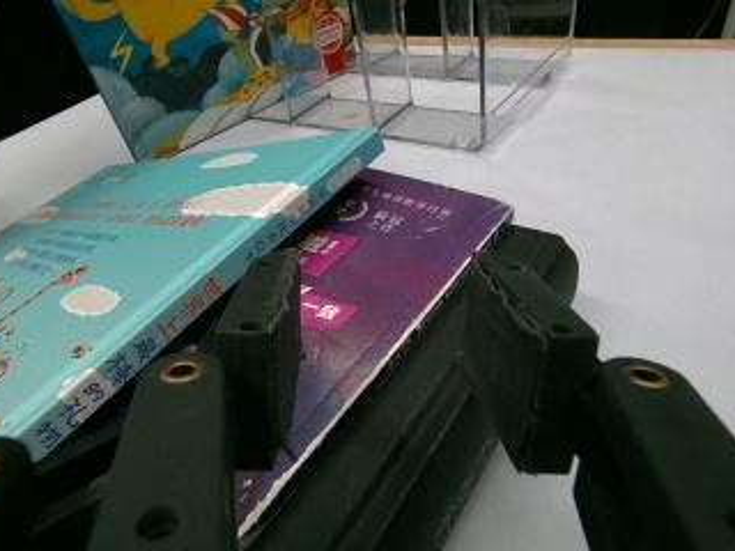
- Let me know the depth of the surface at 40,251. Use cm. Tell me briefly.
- In camera coordinates, the surface at 40,251 has a depth of 23.3 cm.
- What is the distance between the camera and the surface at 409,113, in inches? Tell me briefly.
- The surface at 409,113 sits 14.0 in from the camera.
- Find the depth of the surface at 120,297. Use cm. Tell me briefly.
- The surface at 120,297 lies at roughly 15.3 cm from the camera.
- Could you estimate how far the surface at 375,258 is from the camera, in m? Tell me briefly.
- Seen from the camera, the surface at 375,258 lies at a depth of 0.173 m.
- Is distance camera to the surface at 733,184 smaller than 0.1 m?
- No
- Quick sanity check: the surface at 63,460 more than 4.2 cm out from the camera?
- Yes
